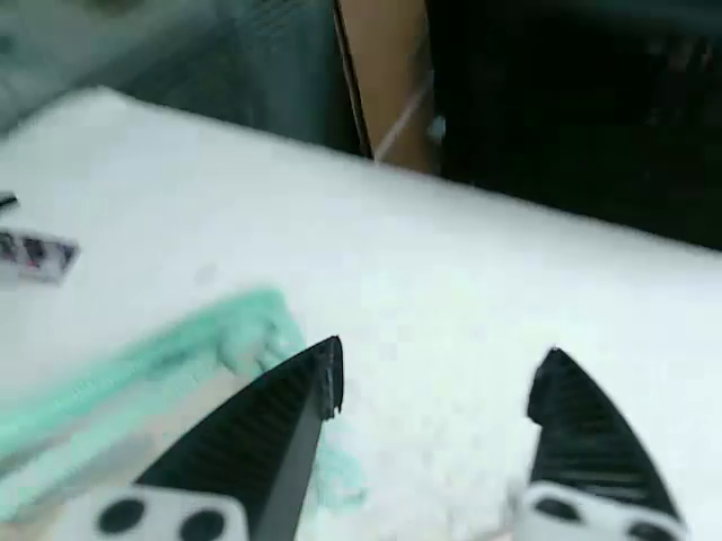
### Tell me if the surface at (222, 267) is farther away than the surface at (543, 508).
yes

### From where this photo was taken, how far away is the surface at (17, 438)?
It's about 14.3 inches away.

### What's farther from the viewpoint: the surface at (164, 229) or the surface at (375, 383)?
The surface at (164, 229) is the farther one.

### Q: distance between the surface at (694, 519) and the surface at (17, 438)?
My estimate is 17.8 inches.

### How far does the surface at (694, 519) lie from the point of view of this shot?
Looks like 12.0 inches.

